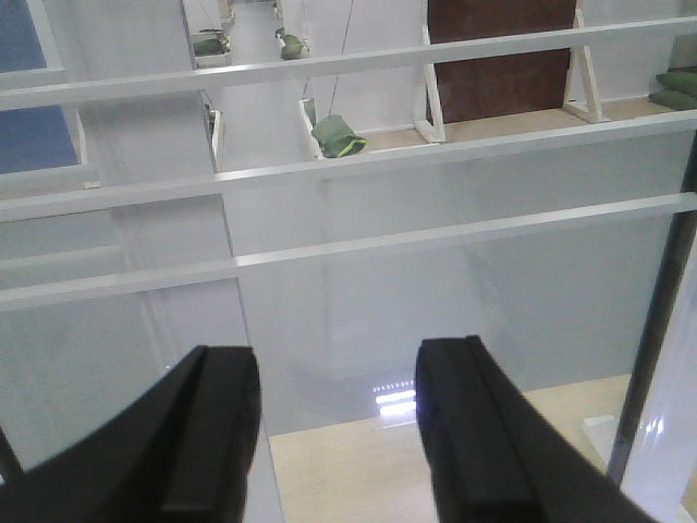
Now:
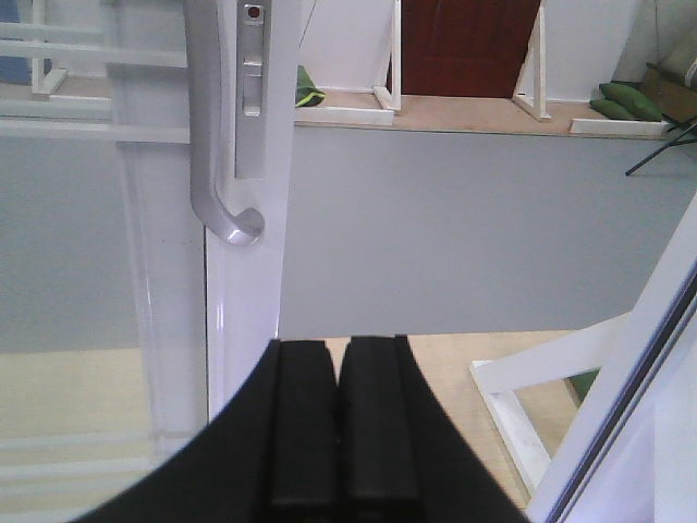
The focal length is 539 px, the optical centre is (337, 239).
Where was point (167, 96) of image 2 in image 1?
[179, 230]
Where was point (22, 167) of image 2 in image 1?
[32, 332]
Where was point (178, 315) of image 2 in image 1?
hidden
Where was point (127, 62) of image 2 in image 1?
[127, 201]
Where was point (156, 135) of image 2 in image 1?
[174, 276]
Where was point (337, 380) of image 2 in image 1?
on the gripper
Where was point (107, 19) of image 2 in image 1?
[94, 156]
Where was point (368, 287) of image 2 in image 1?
hidden
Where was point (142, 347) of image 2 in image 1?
hidden
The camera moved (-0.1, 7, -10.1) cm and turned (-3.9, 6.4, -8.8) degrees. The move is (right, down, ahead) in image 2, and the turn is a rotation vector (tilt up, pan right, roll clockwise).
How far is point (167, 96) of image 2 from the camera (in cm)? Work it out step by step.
Same point in image 1: (179, 230)
Lens distortion: small
Without the rotation = (179, 230) rotated by (3.9, -6.4, 8.8) degrees = (117, 162)
Shift in y = 162 - 96 = 66 px
Pixels from centre = 162 - 239 = -77 px
Depth = (focal length * move down - pixels from centre * move ahead) / shift = (539 * 7 - (-77) * (-10.1)) / 66 = (3773 - 777.7) / 66 = 2995.3 / 66 = 45.4 cm
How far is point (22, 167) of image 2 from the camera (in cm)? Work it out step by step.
Same point in image 1: (32, 332)
Lens distortion: small
Without the rotation = (32, 332) rotated by (3.9, -6.4, 8.8) degrees = (-59, 245)
Shift in x = -59 - 22 = -81 px
Pixels from centre = -59 - 337 = -396 px
Depth = (focal length * move right - pixels from centre * move ahead) / shift = (539 * (-0.1) - (-396) * (-10.1)) / (-81) = (-53.9 - 3999.6) / (-81) = -4053.5 / (-81) = 50.0 cm
